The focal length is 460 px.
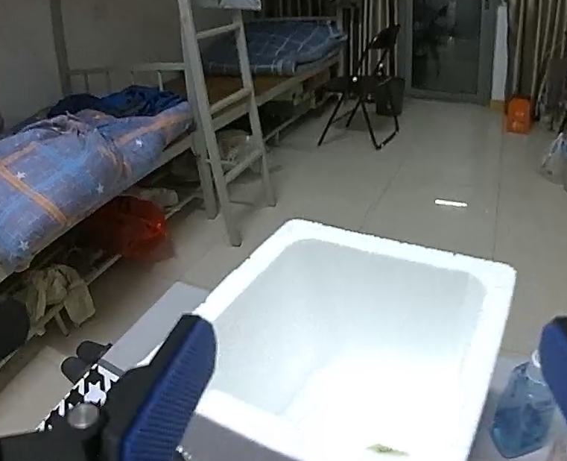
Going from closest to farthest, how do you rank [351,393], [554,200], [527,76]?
[351,393]
[554,200]
[527,76]

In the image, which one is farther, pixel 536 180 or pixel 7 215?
pixel 536 180

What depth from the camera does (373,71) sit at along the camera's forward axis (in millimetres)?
3112

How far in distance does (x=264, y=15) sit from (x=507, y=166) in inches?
99.16

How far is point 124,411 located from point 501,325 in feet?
0.71

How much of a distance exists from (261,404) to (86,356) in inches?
51.75

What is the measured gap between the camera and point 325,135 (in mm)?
3021

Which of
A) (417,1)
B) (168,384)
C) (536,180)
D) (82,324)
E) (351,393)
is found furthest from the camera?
(417,1)

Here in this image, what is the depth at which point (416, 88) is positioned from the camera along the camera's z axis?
3.71 meters

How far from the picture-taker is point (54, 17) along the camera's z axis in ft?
6.90

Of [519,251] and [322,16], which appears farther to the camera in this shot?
[322,16]

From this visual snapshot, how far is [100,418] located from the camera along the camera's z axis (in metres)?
0.08

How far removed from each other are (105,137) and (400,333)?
1.34 meters

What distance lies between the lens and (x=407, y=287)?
30.8 cm

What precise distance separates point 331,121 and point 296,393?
9.183 feet

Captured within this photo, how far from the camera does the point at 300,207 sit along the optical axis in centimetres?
225.7

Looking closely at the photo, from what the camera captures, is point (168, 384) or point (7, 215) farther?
point (7, 215)

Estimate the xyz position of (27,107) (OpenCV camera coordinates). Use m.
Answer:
(-1.412, -0.610, 2.119)

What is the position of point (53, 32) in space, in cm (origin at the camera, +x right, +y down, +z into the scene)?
(-133.4, -103.3, 213.7)

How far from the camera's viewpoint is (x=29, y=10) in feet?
6.40

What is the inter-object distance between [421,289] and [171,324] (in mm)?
308

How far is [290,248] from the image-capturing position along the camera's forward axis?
12.96 inches

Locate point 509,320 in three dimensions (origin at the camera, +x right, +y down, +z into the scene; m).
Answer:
(0.773, 0.329, 1.436)
